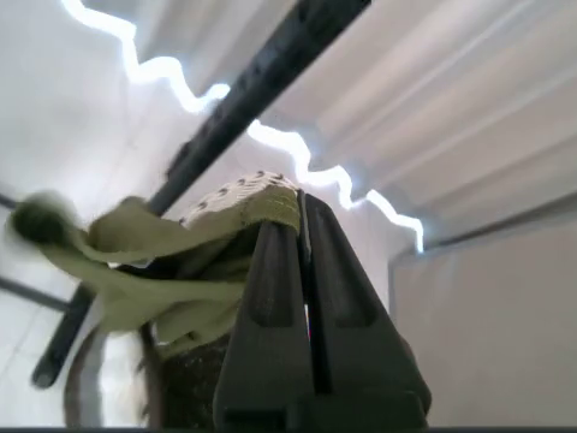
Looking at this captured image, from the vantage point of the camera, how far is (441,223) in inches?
56.45

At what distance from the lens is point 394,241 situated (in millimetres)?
1452

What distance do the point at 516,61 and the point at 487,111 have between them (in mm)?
142

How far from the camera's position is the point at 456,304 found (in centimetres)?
118.1

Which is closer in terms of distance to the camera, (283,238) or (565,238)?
(283,238)

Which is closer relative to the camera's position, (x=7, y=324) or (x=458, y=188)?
(x=7, y=324)

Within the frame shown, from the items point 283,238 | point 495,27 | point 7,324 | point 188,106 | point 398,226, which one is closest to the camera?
point 283,238

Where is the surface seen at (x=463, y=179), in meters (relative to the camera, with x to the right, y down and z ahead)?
(0.539, -0.114, 1.246)

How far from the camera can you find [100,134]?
874 mm

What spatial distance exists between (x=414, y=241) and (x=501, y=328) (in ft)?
1.640

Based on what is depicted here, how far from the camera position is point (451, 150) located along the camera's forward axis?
3.793 feet

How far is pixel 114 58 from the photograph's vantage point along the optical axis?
0.974 metres

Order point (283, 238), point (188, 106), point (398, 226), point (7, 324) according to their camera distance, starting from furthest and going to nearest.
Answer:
point (398, 226)
point (188, 106)
point (7, 324)
point (283, 238)

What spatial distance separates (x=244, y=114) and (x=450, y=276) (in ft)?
3.568

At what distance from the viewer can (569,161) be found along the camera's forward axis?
1113 millimetres

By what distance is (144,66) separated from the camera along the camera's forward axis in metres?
1.006

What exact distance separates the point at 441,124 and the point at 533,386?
683 millimetres

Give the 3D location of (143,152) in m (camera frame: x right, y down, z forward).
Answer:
(-0.352, -0.156, 0.926)

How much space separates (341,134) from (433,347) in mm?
677

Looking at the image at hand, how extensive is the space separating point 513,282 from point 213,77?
0.976 m

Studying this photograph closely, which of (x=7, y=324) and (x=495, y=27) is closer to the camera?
(x=7, y=324)

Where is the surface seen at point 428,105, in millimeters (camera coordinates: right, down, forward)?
(360, -288, 1037)

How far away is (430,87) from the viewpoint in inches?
38.93
